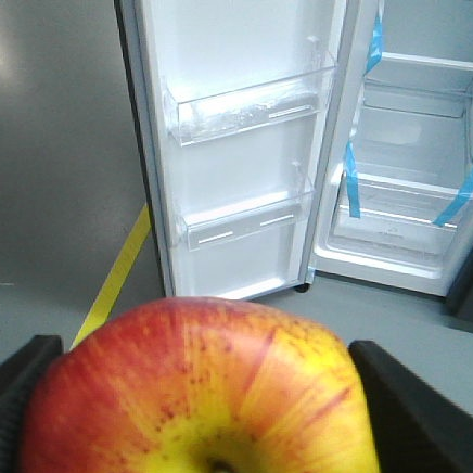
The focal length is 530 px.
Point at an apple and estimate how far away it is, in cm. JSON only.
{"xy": [200, 409], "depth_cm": 9.1}
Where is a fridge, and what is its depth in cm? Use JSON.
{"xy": [342, 138], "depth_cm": 116.5}
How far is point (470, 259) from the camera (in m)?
1.274
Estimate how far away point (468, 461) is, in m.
0.073
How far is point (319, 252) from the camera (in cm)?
145.0
